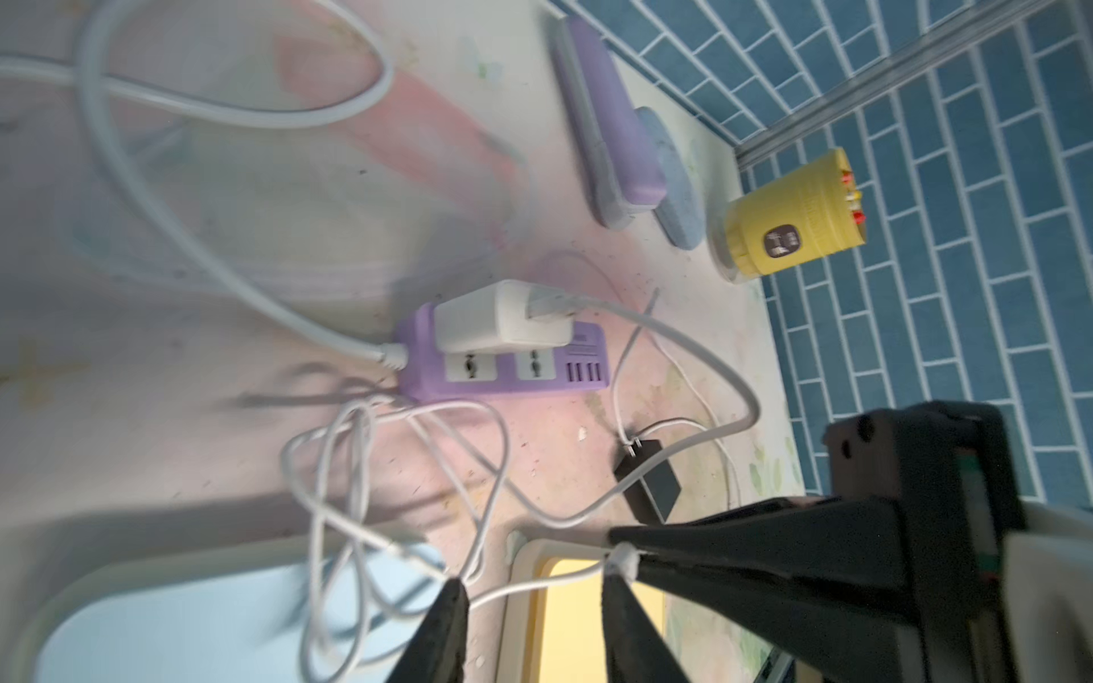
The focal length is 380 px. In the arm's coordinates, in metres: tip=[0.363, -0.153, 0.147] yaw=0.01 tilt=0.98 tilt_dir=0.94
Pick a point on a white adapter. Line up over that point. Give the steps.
White adapter: at (484, 323)
Going straight down, the gripper lands at: (386, 538)
Offset right in the picture ≈ 0.018 m
Offset up in the picture ≈ 0.084 m
Picture right, in the arm's axes = (cos(yaw), sin(yaw)) = (cos(0.01), sin(0.01)) = (1.000, 0.010)
Picture up, in the arm's axes = (-sin(yaw), cos(yaw)) = (-0.010, 1.000)
Move = offset right × picture right + offset up × picture up = 0.018 × (1.000, 0.010) + 0.084 × (-0.010, 1.000) = (0.017, 0.084) m
Goal = tip + move = (0.363, -0.153) + (0.017, 0.084) = (0.380, -0.069) m
Length of the move = √(0.017² + 0.084²) = 0.086 m
Lined up before the move (within 0.02 m)? 0.086 ≥ 0.02, so no
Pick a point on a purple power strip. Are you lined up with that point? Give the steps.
Purple power strip: at (567, 368)
Going straight down, the gripper lands at: (386, 538)
Offset right in the picture ≈ 0.117 m
Offset up in the picture ≈ 0.090 m
Picture right, in the arm's axes = (cos(yaw), sin(yaw)) = (cos(0.01), sin(0.01)) = (1.000, 0.010)
Picture up, in the arm's axes = (-sin(yaw), cos(yaw)) = (-0.010, 1.000)
Move = offset right × picture right + offset up × picture up = 0.117 × (1.000, 0.010) + 0.090 × (-0.010, 1.000) = (0.116, 0.091) m
Goal = tip + move = (0.363, -0.153) + (0.116, 0.091) = (0.479, -0.062) m
Length of the move = √(0.116² + 0.091²) = 0.147 m
Lined up (within 0.02 m)? 0.147 ≥ 0.02, so no
